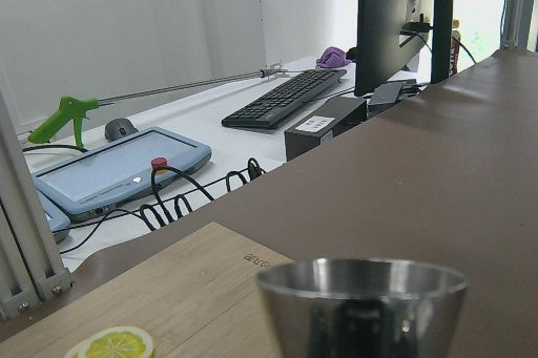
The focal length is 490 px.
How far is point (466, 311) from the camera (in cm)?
45.3
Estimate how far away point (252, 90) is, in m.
1.417
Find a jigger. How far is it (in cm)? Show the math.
Location: (363, 329)
Endpoints: (273, 348), (448, 348)
Size in pixels = 448 - 273 = 175 px
Physical size ~ 5.0 cm
Depth = focal length * physical size / size in pixels = 490 * 5.0 / 175 = 14.0 cm
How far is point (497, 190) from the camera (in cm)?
64.3
